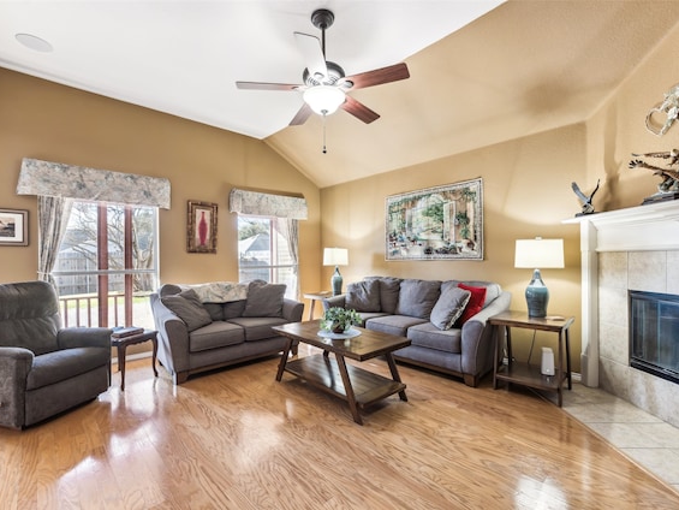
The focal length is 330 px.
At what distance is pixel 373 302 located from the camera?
4.42m

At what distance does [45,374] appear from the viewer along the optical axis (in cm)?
239

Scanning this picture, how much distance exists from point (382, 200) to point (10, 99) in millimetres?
4430

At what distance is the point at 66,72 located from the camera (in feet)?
11.0

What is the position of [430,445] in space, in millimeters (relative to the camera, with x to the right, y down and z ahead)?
(597, 1243, 2172)

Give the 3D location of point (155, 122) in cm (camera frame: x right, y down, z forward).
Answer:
(-236, -171, 422)

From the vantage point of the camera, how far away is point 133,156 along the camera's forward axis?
4.06 meters

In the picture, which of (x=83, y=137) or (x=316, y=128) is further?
(x=316, y=128)

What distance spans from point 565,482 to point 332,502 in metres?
1.27

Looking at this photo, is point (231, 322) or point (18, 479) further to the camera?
point (231, 322)

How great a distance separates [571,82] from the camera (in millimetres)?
2928

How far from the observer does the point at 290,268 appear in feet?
18.7

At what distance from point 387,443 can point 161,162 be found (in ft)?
13.6

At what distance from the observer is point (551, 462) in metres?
2.00

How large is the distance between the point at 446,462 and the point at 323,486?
75 centimetres

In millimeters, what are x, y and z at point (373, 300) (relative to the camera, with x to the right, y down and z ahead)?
(449, 599, 4424)

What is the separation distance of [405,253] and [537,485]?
10.6ft

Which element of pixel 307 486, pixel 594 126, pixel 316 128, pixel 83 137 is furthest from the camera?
pixel 316 128

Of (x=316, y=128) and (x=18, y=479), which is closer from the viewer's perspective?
(x=18, y=479)

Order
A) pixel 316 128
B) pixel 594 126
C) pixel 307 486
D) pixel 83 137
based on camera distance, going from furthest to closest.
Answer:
1. pixel 316 128
2. pixel 83 137
3. pixel 594 126
4. pixel 307 486

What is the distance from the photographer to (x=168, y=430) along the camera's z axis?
7.76ft

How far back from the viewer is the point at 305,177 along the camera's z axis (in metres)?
5.87

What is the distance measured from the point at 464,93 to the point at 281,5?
1.97m
